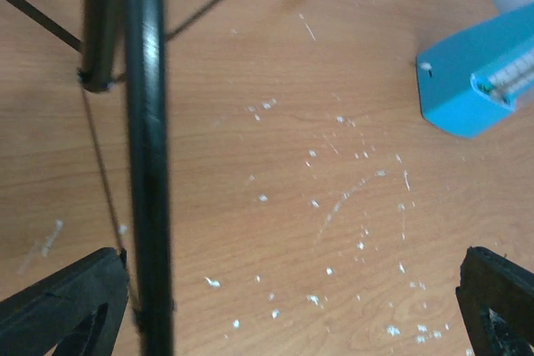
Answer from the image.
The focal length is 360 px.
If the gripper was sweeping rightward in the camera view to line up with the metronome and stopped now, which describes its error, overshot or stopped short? stopped short
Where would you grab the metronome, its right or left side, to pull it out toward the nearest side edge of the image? right
